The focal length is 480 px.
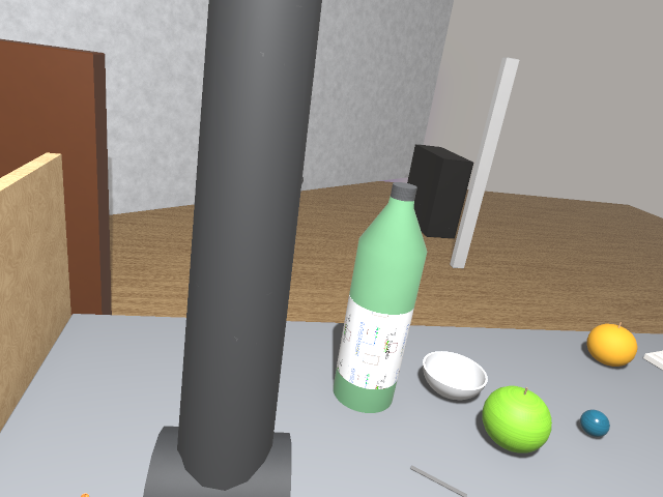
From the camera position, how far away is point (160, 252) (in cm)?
265.9

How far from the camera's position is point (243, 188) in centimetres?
29.2

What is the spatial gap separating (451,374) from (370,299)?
252mm

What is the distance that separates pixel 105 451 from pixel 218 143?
423 millimetres

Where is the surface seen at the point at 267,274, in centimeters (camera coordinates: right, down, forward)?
(-4.1, 1.7, 30.9)

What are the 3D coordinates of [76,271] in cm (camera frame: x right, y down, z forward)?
(-93.5, 8.5, 172.9)

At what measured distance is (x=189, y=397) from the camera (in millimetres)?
326

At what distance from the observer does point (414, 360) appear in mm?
800

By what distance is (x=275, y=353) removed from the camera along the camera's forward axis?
0.33 meters

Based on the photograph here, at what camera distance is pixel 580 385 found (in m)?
0.81

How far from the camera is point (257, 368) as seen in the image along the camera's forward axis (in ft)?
1.05

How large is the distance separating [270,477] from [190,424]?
0.07m

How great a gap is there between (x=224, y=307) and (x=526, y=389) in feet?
1.53

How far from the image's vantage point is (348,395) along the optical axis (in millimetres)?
659

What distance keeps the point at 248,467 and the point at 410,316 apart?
0.34 metres

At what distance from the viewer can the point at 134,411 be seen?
0.60 m

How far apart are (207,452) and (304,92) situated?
9.75 inches

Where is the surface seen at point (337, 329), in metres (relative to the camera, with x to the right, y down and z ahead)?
(0.010, 0.145, 0.856)
